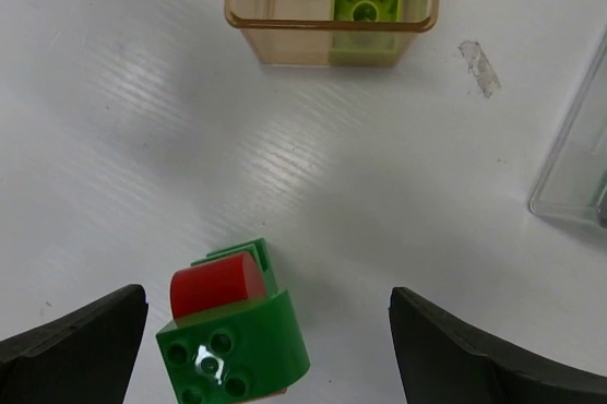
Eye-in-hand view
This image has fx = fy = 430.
Q1. Is the gripper pointing at the orange-tan container near [296, 23] tightly enough, meaning within 30mm?
A1. No

Q2. How far back from the lens is the orange-tan container near [296, 23]?
A2. 160mm

